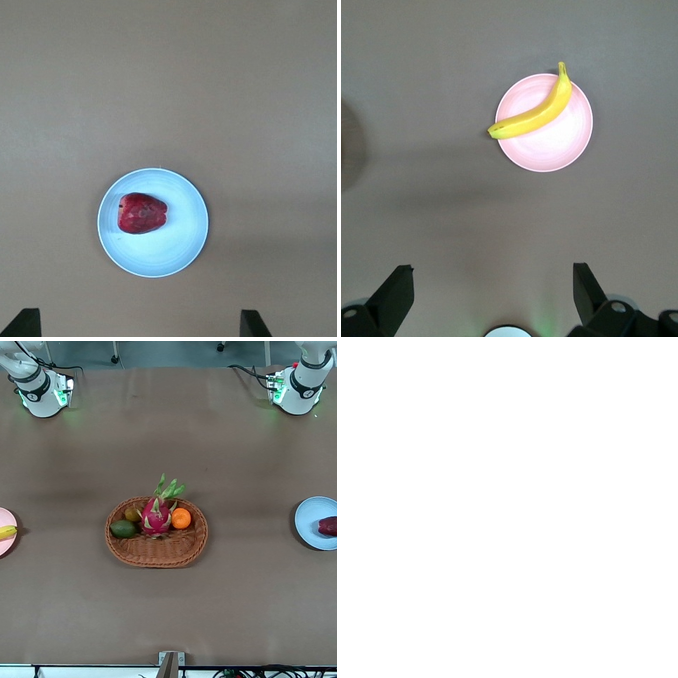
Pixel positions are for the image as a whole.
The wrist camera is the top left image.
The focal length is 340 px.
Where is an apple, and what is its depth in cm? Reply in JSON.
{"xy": [141, 212], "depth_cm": 56.5}
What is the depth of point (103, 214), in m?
0.61
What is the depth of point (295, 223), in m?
0.63
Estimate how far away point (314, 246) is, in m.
0.64
